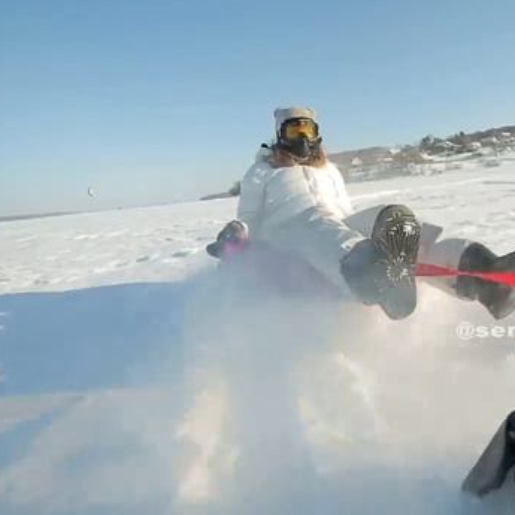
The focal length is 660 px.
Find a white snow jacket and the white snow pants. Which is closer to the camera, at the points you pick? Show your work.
White snow jacket: at (288, 194), depth ≈ 241.5 cm
White snow pants: at (350, 232), depth ≈ 189.9 cm
Comparison: 189.9 < 241.5
Closer to the camera: white snow pants
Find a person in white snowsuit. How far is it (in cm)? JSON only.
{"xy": [359, 238], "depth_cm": 185.4}
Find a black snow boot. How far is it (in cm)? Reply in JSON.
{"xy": [385, 263], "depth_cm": 159.6}
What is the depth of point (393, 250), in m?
1.621
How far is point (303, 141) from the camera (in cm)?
272.5
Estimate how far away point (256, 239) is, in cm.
247.5
